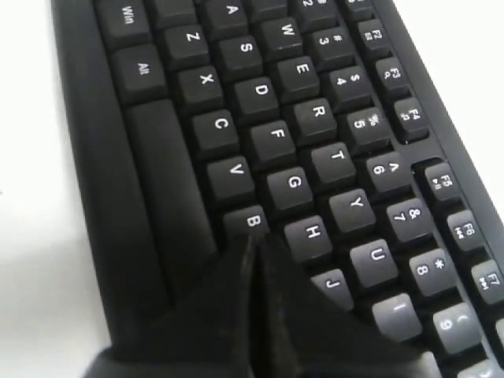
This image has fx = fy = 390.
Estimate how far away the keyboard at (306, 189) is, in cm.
14.6
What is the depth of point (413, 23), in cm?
19.3
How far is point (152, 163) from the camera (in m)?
0.14
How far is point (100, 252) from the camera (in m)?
0.13
